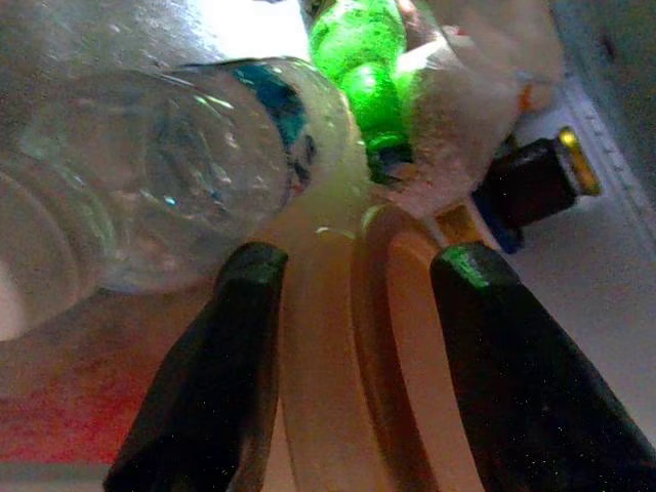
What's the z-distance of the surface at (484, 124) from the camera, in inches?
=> 11.8 inches
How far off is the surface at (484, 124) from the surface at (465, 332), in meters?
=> 0.254 meters
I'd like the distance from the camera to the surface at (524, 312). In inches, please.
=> 2.7 inches
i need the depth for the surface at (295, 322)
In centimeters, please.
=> 9.4 centimeters
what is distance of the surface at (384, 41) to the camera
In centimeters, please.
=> 27.1 centimeters
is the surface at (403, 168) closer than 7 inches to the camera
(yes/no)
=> no
